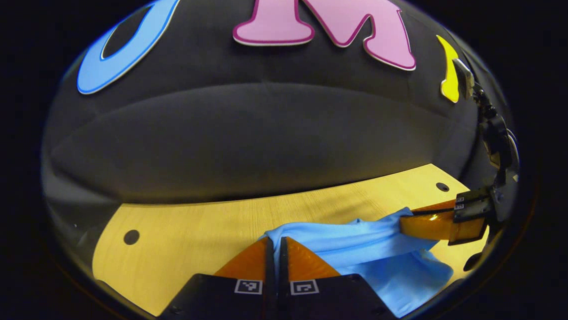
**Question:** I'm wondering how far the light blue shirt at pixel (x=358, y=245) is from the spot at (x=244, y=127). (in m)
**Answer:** 0.240

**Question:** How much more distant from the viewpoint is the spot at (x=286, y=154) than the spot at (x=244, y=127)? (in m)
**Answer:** 0.046

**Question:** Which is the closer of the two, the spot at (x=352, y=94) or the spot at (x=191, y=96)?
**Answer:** spot at (x=191, y=96)

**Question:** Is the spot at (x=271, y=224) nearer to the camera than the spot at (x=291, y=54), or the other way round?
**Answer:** spot at (x=291, y=54)

